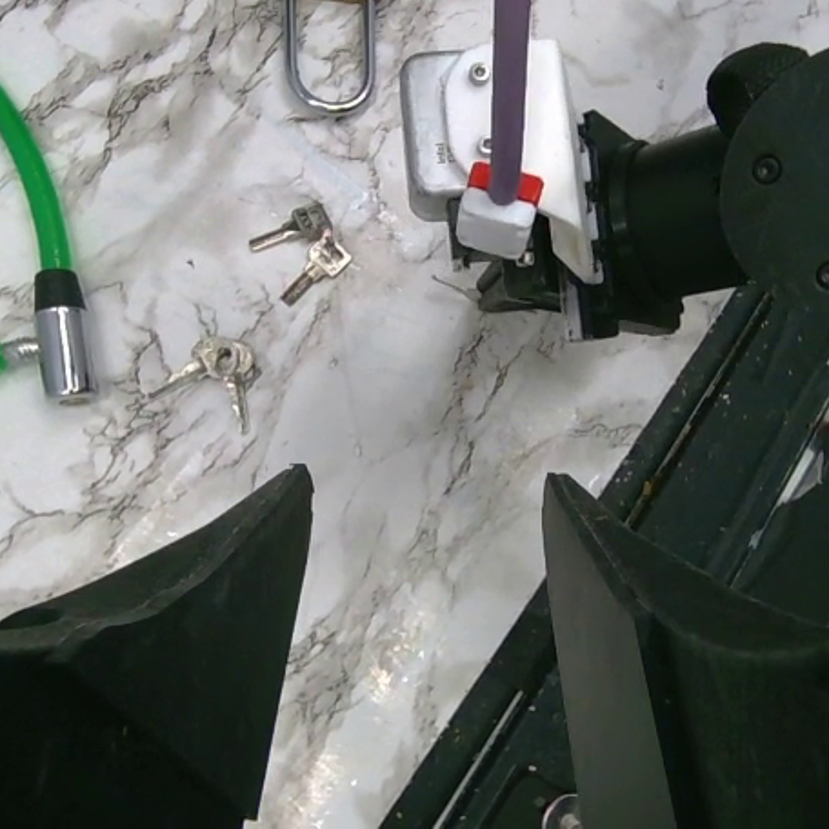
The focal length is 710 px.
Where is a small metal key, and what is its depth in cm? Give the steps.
Pixel: (329, 257)
Edge pixels: (284, 302), (340, 245)
Size in the image = sqrt((340 - 284)^2 + (302 - 245)^2) = 80 px
Actual size ≈ 4.0 cm
Distance from the camera = focal length * actual size / size in the image = 710 * 4.0 / 80 = 35.5 cm
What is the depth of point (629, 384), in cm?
38.6
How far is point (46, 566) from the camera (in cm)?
30.8
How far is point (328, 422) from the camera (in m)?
0.345
